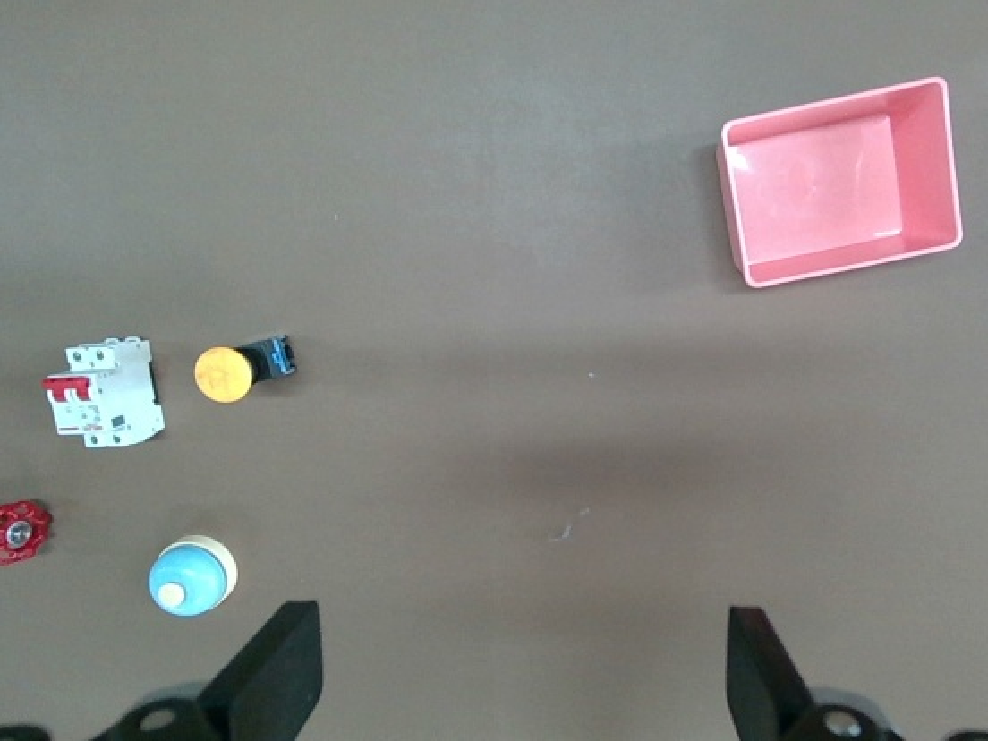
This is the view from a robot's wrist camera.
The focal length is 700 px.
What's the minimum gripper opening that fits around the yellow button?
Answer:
0.04 m
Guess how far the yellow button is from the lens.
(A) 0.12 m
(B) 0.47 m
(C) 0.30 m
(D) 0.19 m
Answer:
B
